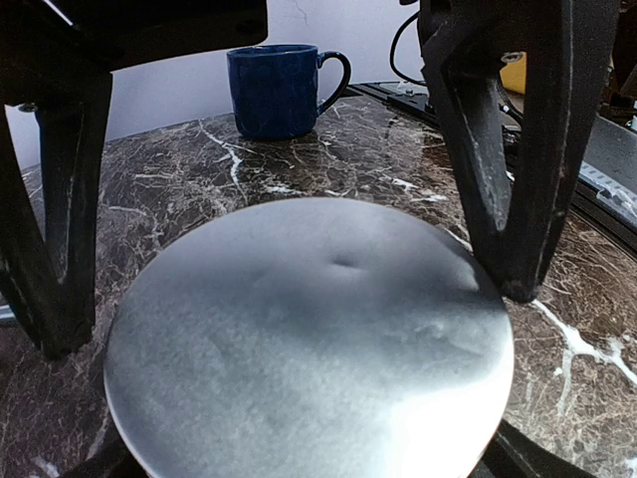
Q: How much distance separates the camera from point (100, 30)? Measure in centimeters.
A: 6.6
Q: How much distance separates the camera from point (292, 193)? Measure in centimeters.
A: 23.4
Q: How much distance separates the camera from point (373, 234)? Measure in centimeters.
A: 7.8
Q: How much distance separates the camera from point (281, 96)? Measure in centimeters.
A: 29.4
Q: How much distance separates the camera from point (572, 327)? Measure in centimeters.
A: 13.1
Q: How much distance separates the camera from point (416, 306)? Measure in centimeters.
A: 6.4
